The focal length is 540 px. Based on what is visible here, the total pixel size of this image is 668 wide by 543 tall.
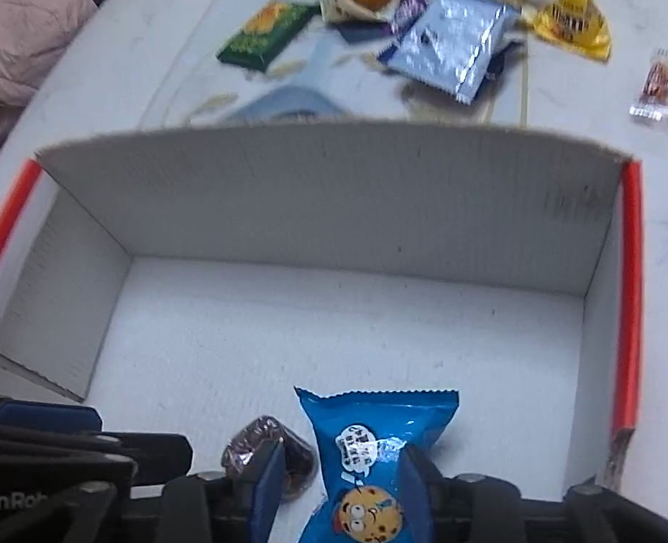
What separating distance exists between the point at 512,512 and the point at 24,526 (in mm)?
81

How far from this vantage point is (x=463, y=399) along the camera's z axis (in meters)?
0.240

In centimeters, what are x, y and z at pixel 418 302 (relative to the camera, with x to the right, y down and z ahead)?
(4.3, 1.5, 26.8)

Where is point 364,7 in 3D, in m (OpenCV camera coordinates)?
(0.022, -0.205, 0.378)

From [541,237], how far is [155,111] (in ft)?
1.063

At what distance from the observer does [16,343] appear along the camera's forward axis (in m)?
0.241

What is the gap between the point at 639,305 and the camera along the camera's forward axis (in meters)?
0.135

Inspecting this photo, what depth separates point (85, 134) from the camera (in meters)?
0.426

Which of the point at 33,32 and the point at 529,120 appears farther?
the point at 33,32

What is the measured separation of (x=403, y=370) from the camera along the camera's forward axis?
25.4 cm

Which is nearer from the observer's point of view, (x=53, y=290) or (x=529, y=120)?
(x=53, y=290)

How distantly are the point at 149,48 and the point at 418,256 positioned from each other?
1.203 feet

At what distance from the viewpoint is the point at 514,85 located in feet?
1.069

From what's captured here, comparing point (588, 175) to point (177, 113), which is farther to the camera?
point (177, 113)

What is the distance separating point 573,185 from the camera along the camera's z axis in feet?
0.596

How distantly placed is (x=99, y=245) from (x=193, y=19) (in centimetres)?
28.3

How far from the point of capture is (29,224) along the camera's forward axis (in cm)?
24.5
